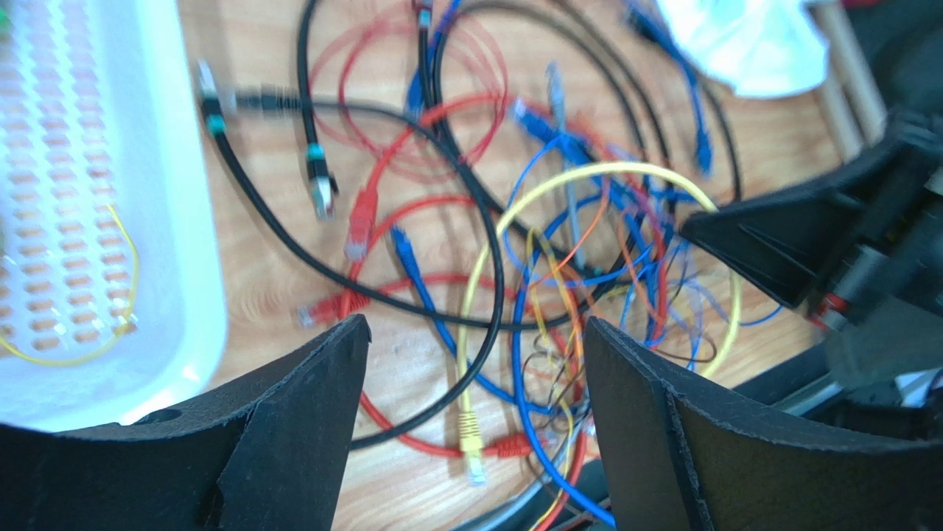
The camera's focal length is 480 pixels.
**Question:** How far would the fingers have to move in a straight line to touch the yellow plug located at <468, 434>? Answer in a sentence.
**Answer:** The straight-line distance between the gripper tips and the yellow plug located at <468, 434> is 182 mm.

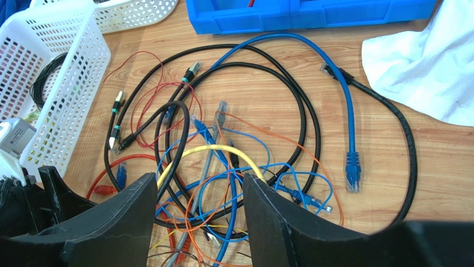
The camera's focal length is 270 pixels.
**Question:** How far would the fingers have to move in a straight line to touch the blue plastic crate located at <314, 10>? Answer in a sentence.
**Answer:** The straight-line distance between the gripper tips and the blue plastic crate located at <314, 10> is 310 mm.

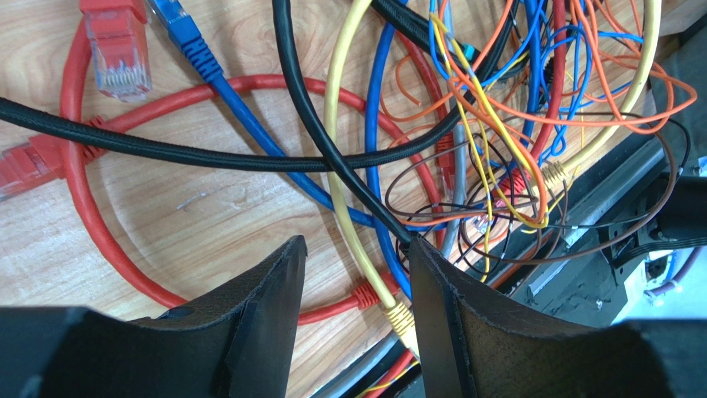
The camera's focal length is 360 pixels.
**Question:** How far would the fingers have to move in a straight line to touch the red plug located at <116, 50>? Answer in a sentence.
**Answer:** The straight-line distance between the gripper tips and the red plug located at <116, 50> is 103 mm.

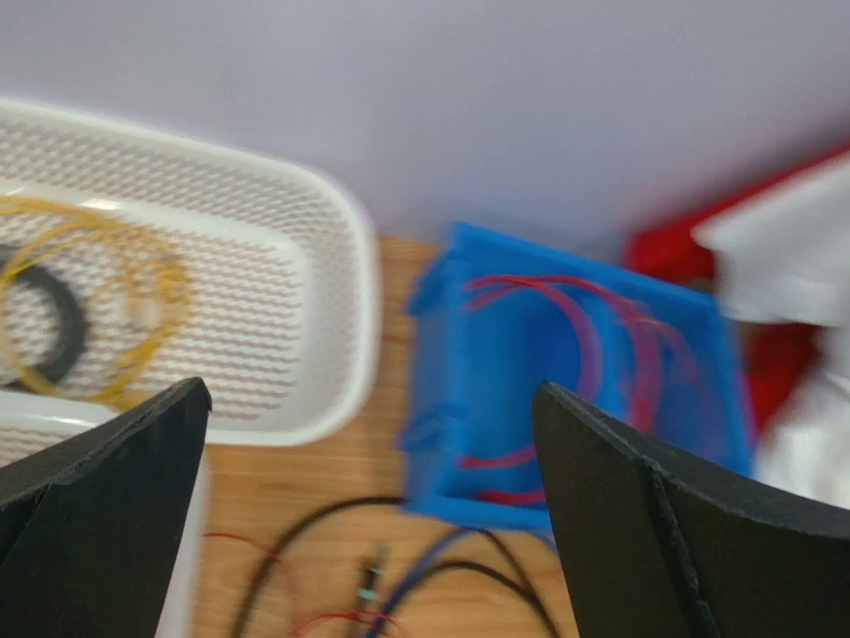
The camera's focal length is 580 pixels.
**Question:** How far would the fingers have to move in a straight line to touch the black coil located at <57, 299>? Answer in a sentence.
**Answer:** The straight-line distance between the gripper tips and the black coil located at <57, 299> is 386 mm.

